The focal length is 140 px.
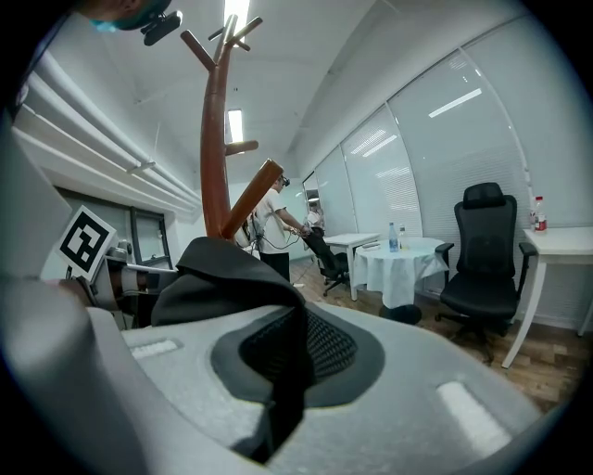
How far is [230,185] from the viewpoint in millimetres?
3492

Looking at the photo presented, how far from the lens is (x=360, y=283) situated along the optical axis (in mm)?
1066

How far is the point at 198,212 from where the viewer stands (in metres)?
3.239

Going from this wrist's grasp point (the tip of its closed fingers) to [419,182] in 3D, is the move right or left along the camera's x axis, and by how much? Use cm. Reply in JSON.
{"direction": "right", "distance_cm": 128.1}

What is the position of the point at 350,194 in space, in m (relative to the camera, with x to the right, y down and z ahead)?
(0.871, -0.675, 2.241)

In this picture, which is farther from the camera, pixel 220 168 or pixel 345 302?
pixel 345 302

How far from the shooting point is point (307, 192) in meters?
4.099

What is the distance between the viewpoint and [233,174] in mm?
3512

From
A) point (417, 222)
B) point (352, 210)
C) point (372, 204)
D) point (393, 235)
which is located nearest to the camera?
point (393, 235)

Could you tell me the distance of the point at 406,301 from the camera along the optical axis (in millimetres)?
764

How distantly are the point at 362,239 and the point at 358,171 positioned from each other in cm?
110.7

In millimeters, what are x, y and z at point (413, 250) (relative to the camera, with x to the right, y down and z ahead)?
(859, 125, 876)

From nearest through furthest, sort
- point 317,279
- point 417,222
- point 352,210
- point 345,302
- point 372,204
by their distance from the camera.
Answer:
1. point 417,222
2. point 345,302
3. point 372,204
4. point 352,210
5. point 317,279

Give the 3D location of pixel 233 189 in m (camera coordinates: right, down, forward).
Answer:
(-1.779, -1.215, 3.522)

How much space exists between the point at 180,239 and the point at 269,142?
10.437 feet

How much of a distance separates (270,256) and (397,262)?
1.106 meters

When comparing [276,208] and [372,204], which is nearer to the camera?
[276,208]

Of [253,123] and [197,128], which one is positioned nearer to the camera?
[197,128]

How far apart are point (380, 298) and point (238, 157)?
14.946 feet

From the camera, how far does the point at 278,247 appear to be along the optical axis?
1.387 meters

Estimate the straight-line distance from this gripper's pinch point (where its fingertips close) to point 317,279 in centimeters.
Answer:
262.1

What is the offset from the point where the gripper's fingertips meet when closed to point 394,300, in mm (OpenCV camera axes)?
(668, 405, 706)

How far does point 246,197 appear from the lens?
12.3 centimetres

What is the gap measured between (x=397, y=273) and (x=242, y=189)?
3.864 m

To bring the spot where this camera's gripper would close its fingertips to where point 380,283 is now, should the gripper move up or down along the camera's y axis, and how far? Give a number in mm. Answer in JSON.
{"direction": "down", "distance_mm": 310}

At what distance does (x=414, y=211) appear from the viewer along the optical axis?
1.289m

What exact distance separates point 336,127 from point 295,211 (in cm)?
245.6
